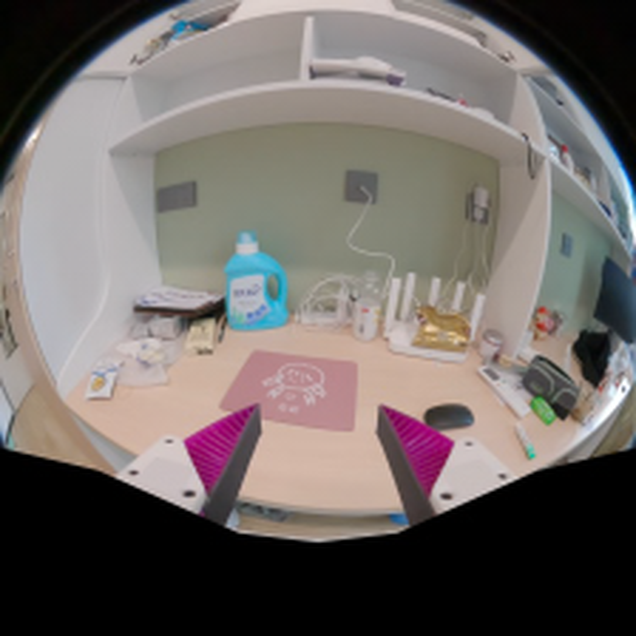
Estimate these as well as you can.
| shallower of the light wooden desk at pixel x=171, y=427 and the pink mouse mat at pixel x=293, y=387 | the light wooden desk |
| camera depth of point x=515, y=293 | 53.7 centimeters |
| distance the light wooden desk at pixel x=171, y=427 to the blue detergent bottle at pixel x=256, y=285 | 42.0 centimeters |
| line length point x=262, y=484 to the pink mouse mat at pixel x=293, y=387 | 22.9 centimeters |
